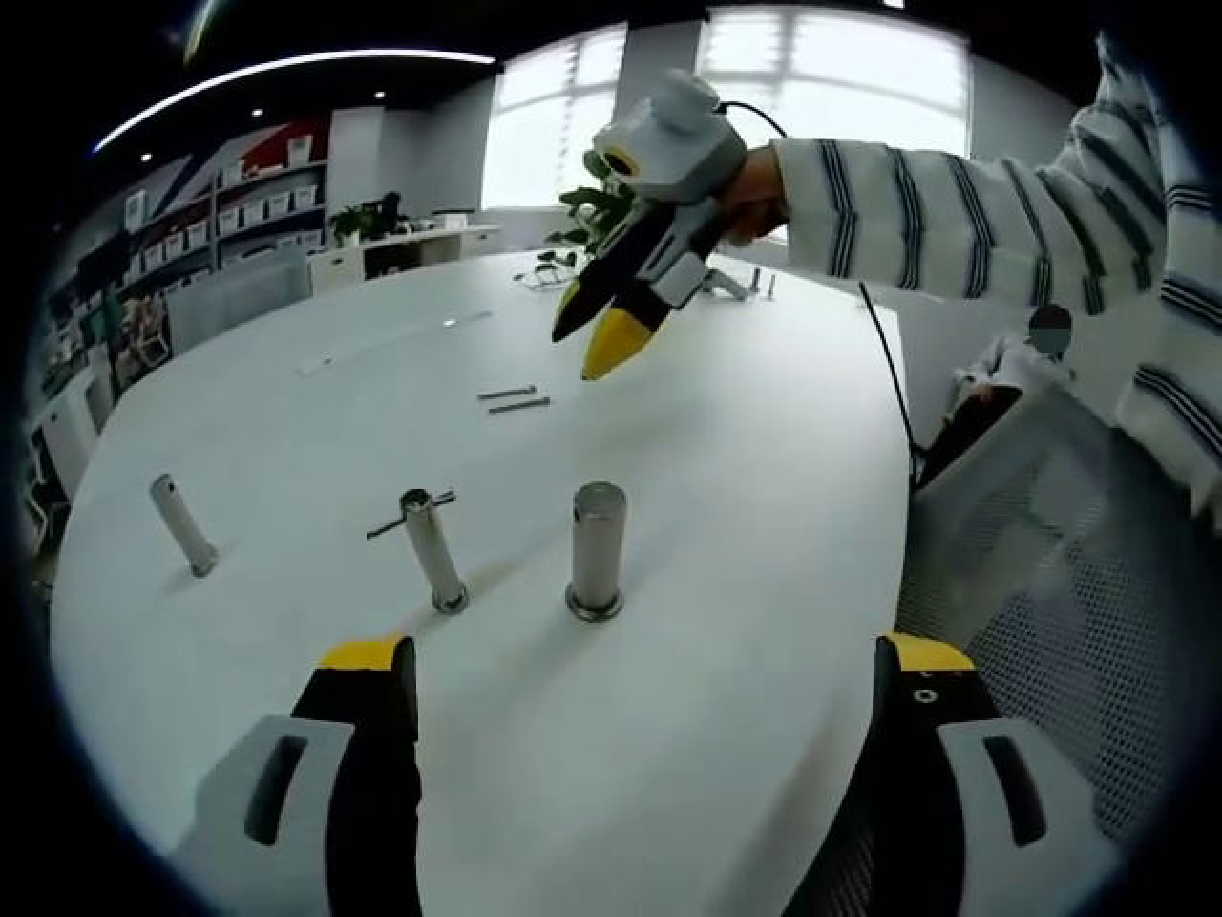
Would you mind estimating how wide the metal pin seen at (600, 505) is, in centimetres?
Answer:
1.8 cm
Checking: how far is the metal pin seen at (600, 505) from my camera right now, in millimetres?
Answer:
142 mm
